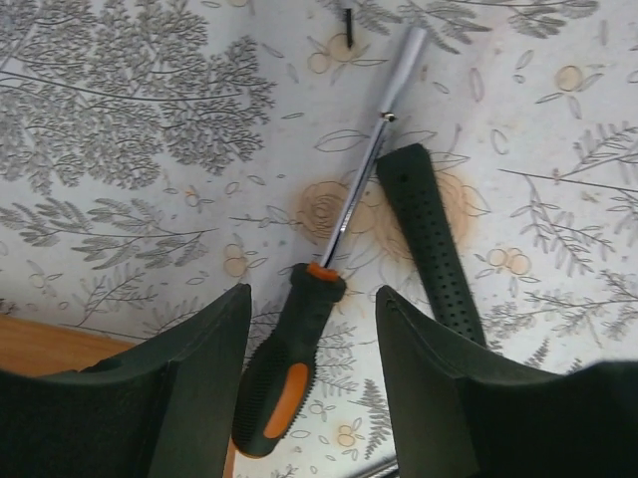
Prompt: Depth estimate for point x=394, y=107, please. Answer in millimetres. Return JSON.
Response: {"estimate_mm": 158}

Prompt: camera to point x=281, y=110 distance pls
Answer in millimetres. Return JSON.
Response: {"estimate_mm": 163}

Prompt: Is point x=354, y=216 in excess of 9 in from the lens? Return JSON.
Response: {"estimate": false}

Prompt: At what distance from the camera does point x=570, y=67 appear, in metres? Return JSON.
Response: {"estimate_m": 0.147}

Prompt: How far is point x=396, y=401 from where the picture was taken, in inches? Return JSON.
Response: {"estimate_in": 4.4}

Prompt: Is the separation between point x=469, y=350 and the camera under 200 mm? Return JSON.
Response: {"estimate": true}

